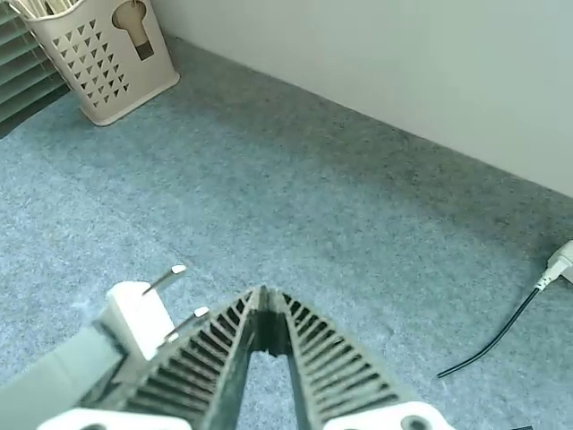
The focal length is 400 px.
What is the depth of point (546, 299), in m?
0.381
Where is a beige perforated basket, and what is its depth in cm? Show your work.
Location: (104, 54)
Edge pixels: (61, 75), (155, 17)
Apparent size = sqrt((155 - 61)^2 + (75 - 17)^2) = 110 px
Actual size ≈ 14.0 cm
Depth = focal length * actual size / apparent size = 400 * 14.0 / 110 = 50.9 cm
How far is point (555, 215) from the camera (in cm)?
43.0
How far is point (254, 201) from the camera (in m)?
0.473
